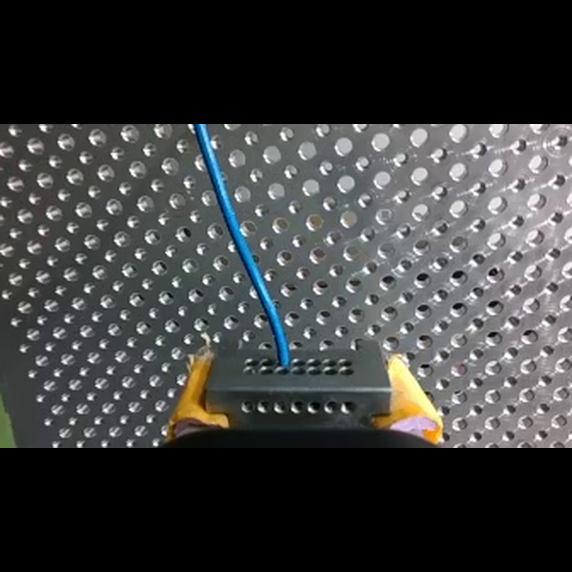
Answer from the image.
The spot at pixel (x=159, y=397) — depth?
35.6 centimeters
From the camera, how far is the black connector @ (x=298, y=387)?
11.1 centimeters
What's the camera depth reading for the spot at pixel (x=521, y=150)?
27.3 centimeters
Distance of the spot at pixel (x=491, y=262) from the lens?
29.3 centimeters
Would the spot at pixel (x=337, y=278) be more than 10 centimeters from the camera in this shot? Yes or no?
Yes
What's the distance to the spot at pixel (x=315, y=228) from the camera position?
30.1 centimeters
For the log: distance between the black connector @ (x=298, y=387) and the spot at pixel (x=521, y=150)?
22.2 centimeters
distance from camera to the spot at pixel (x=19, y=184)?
32.1 centimeters
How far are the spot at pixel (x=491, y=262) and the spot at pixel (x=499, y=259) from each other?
0.5 centimeters
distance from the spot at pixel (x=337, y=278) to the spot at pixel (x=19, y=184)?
20.4 centimeters
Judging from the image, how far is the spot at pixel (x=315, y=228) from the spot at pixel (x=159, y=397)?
16.3 centimeters
